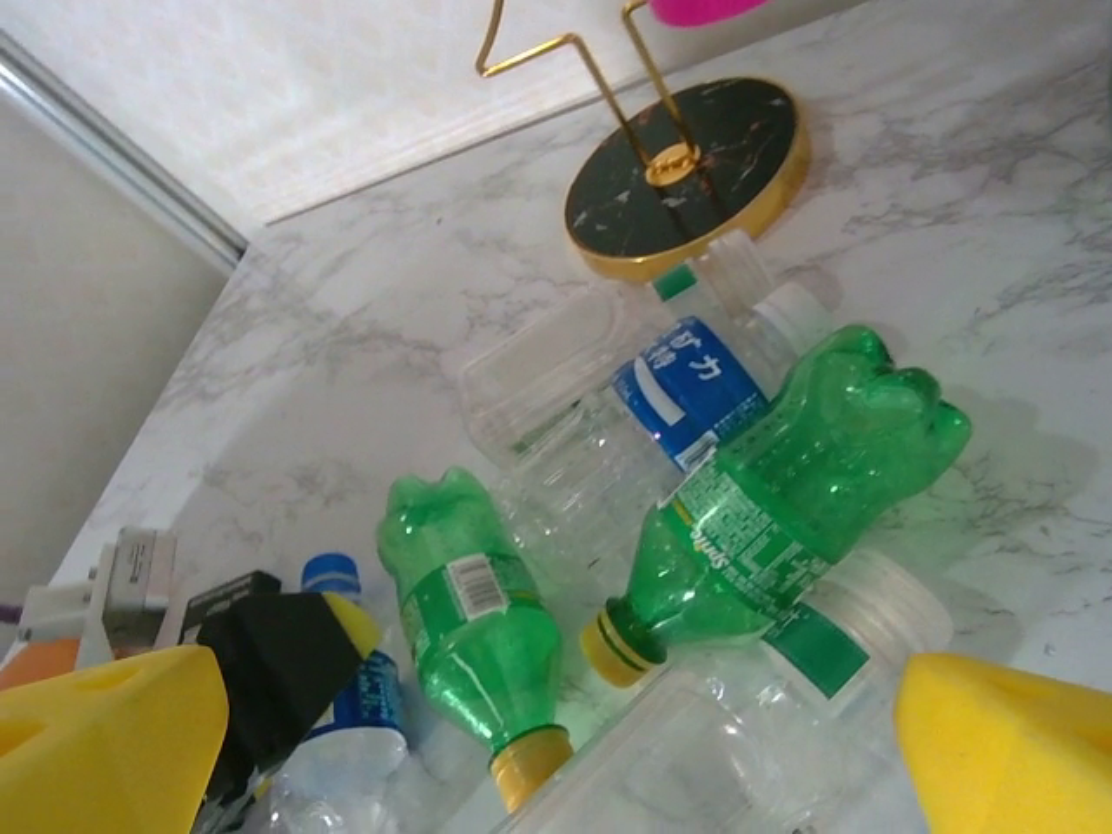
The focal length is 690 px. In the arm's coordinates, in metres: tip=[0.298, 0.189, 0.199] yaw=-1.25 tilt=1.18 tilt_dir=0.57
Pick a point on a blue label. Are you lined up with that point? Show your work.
Blue label: pixel (692, 379)
Spot straight below the gripper: below the picture
Gap right in the picture ≈ -0.008 m
Gap up in the picture ≈ 0.152 m
Picture right, in the arm's axes = (cos(yaw), sin(yaw)) = (cos(-1.25), sin(-1.25)) = (0.315, -0.949)
Picture up, in the arm's axes = (-sin(yaw), cos(yaw)) = (0.949, 0.315)
Move = gap right × picture right + gap up × picture up = -0.008 × (0.315, -0.949) + 0.152 × (0.949, 0.315) = (0.142, 0.055) m
Goal = tip + move = (0.298, 0.189) + (0.142, 0.055) = (0.440, 0.244) m
Distance to move = √(0.142² + 0.055²) = 0.152 m
Lined up (within 0.02 m)? 0.152 ≥ 0.02, so no
